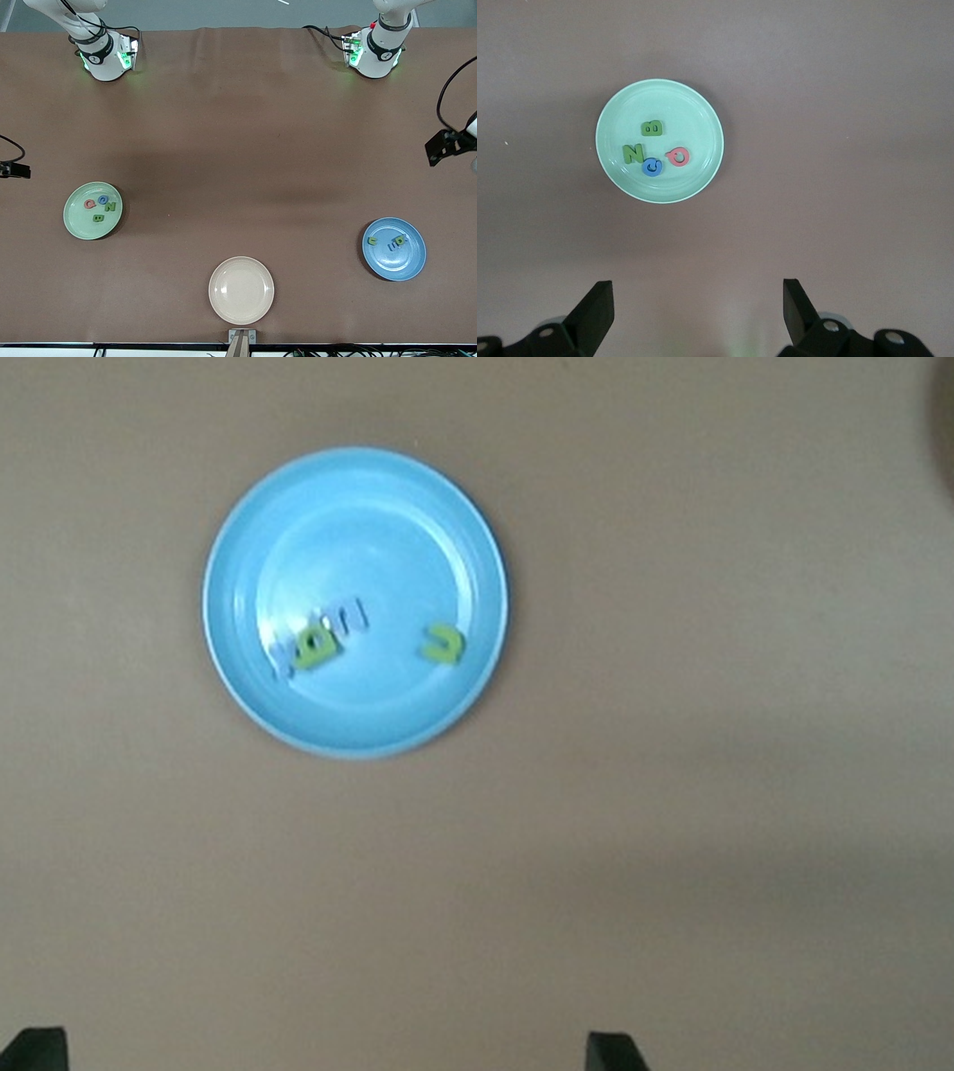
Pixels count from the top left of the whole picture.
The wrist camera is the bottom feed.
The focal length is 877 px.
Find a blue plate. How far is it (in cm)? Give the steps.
Location: (377, 507)
Endpoints: (355, 448), (355, 758)
Apparent span = 758 - 448 = 310 px
Real span: about 20.3 cm
Distance = focal length * real span / apparent span = 877 * 20.3 / 310 = 57.4 cm
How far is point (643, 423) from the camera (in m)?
0.57
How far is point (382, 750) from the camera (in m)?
0.58
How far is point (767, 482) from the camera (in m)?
0.57
